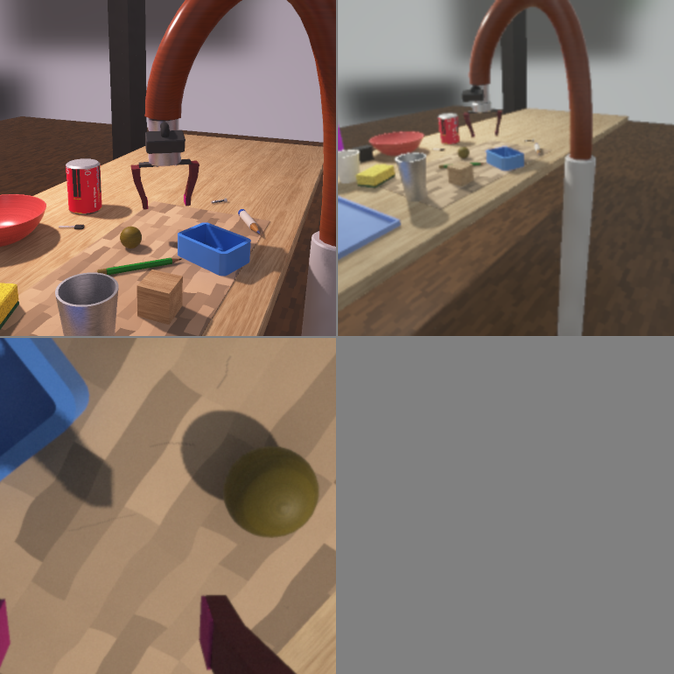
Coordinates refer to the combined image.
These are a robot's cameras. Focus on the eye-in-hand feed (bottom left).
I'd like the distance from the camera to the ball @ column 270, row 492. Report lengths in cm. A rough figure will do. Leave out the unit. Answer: 17
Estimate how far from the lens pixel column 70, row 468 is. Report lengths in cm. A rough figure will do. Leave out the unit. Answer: 20
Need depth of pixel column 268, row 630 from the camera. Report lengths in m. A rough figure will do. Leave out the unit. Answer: 0.24
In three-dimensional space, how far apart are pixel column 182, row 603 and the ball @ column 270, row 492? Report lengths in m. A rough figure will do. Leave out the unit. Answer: 0.09
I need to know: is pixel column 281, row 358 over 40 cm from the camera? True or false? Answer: false
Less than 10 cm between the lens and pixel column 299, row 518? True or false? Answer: false
